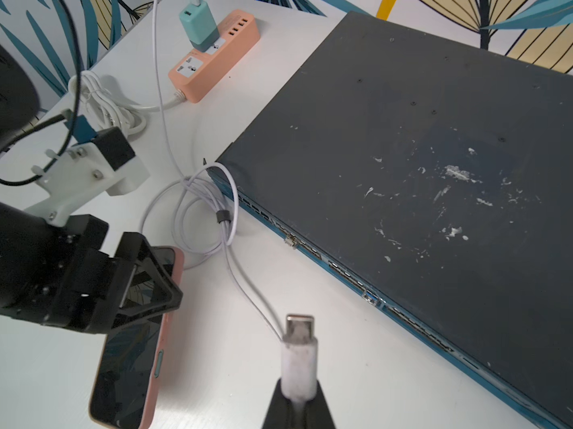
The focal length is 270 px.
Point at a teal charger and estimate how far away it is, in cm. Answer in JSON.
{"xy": [196, 19], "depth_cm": 37.7}
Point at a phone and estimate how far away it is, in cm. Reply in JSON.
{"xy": [124, 394], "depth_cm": 23.0}
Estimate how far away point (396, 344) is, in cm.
25.2
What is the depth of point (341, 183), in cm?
27.5
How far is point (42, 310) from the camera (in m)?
0.157
